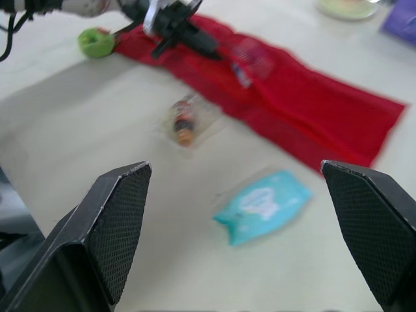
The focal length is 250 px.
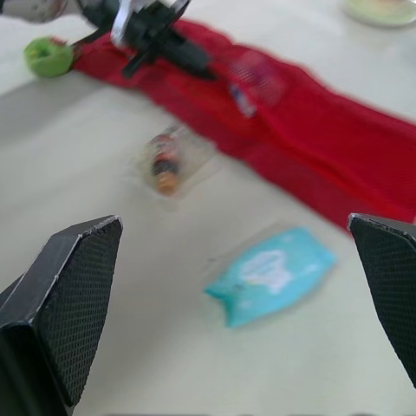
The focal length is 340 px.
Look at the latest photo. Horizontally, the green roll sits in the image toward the left.
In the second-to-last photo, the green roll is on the left.
